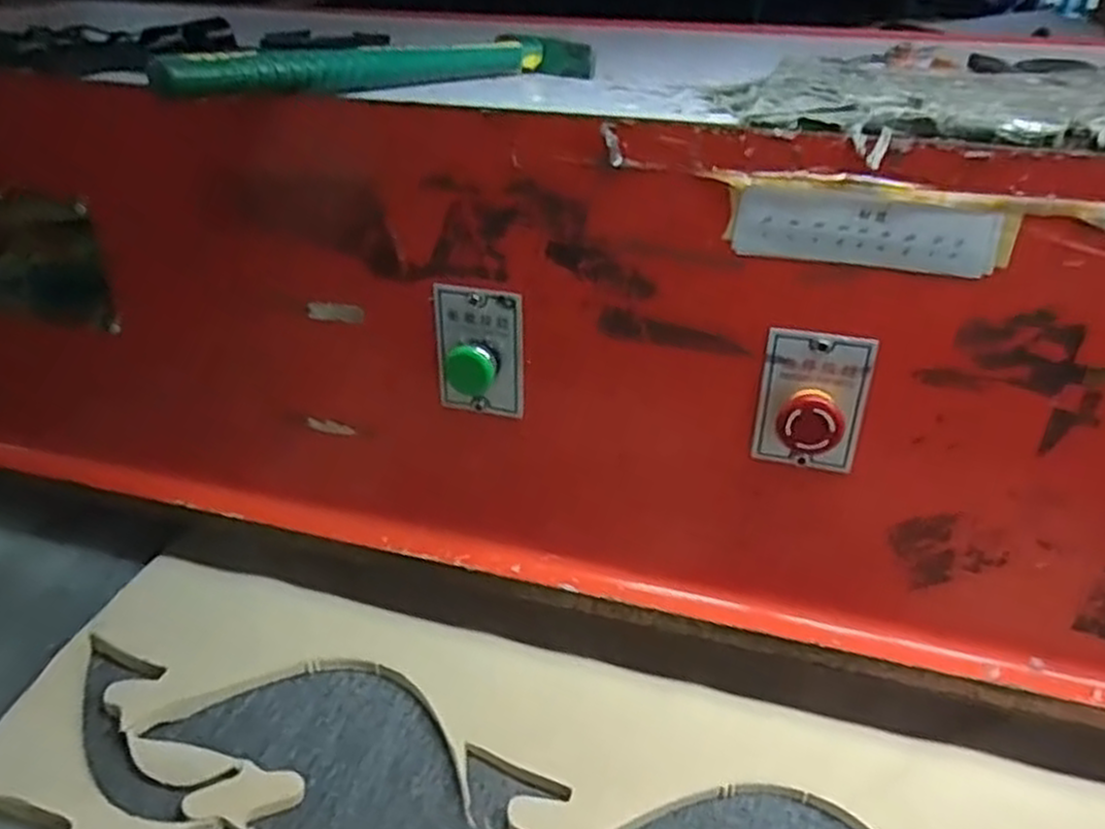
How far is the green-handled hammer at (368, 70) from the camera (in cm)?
53.1
